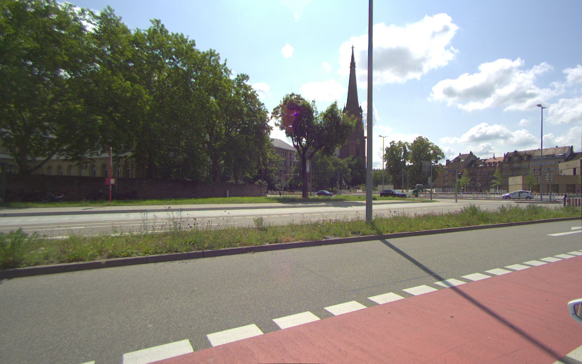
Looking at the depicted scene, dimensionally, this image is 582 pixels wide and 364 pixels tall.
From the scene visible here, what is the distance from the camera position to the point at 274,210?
18256 mm

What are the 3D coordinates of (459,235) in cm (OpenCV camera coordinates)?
(485, 144, 870)

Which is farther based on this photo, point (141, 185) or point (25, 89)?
point (141, 185)

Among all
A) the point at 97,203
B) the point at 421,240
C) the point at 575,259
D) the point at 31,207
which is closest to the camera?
the point at 575,259

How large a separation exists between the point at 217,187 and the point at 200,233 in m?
38.5

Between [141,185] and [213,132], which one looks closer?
[141,185]

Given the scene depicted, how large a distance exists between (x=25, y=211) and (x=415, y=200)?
28.4 m

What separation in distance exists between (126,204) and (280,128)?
60.0 ft

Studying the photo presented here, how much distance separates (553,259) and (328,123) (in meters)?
25.4

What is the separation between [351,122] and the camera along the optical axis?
100 feet

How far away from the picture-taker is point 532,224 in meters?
11.5

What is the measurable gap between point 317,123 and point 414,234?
23374 millimetres

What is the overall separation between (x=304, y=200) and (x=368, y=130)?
50.9 feet

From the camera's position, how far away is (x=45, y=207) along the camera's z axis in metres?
15.9

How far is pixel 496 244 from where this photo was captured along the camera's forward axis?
7582 mm

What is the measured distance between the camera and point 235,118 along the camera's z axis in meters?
45.8

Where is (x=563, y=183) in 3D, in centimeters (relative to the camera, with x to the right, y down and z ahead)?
(5318, -6, 5859)

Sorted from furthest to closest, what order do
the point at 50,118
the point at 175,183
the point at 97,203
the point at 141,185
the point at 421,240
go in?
1. the point at 175,183
2. the point at 141,185
3. the point at 50,118
4. the point at 97,203
5. the point at 421,240

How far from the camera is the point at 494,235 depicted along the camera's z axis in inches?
353

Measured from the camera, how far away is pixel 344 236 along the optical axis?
7.73 metres

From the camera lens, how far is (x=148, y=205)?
18.3 meters

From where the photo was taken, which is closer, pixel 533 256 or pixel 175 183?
pixel 533 256

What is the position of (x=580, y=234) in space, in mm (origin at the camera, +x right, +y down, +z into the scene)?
(9163, 1535, 9522)
